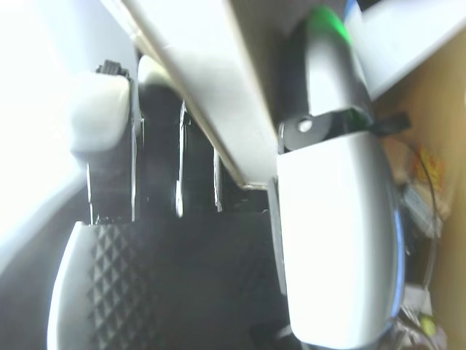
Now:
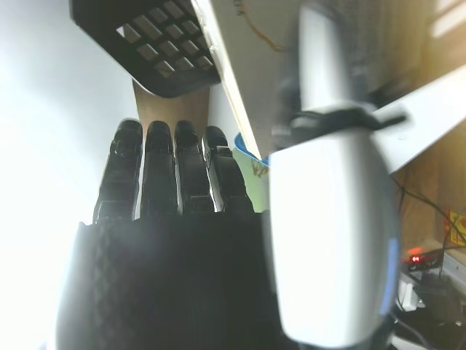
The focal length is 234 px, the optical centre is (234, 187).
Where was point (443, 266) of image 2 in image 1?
[407, 198]
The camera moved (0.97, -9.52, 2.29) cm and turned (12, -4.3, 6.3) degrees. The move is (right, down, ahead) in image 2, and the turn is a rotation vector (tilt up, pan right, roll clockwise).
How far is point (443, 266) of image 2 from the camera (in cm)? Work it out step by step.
Match in image 1: (407, 198)
Lens distortion: too large to triangulate
Depth ≈ 53.2 cm
